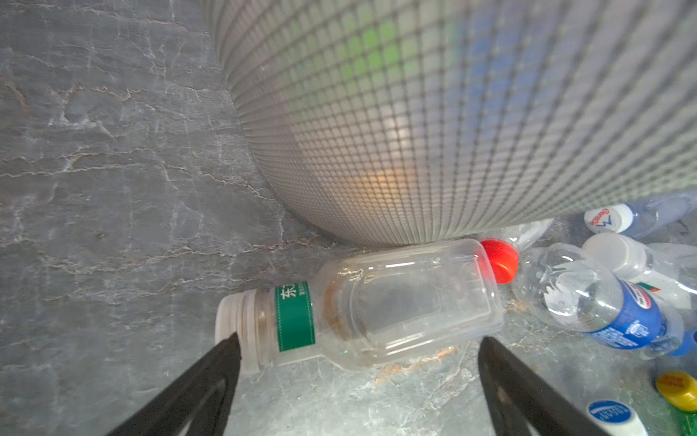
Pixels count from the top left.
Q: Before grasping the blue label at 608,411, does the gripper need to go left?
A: Nope
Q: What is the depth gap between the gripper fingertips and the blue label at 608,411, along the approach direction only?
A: Around 4.2 cm
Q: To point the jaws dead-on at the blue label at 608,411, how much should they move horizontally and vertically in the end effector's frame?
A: 20.1 cm to the right, 12.6 cm down
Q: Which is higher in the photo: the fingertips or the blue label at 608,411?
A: The fingertips
